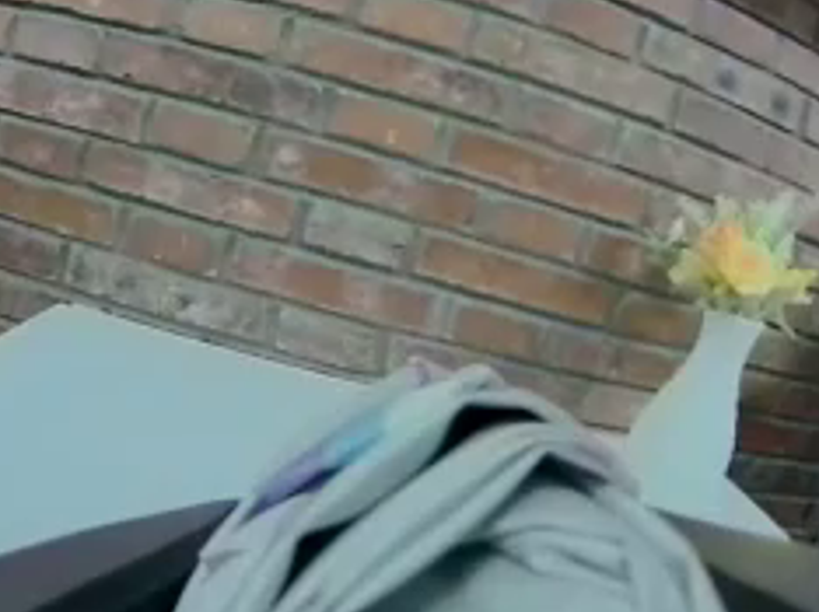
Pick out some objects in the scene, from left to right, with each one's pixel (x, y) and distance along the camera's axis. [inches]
- white flower vase: [684, 438], 17.7 in
- yellow flower: [736, 257], 15.0 in

